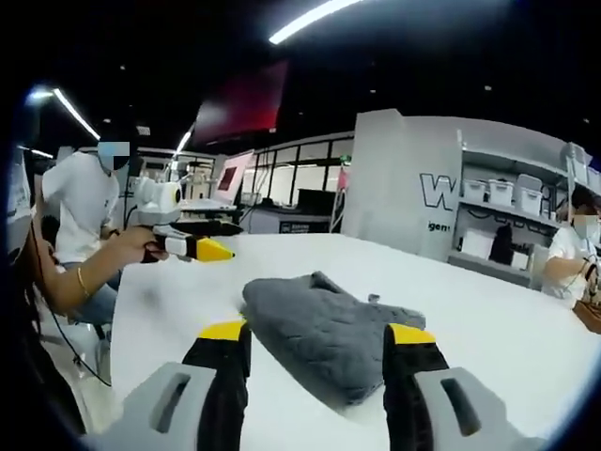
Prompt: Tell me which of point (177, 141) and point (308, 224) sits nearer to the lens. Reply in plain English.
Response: Point (308, 224) is in front.

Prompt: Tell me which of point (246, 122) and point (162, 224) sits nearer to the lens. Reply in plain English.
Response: Point (162, 224) is in front.

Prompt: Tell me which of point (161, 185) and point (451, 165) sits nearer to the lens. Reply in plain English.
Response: Point (161, 185) is in front.

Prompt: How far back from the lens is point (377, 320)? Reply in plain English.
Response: It's 0.243 metres away.

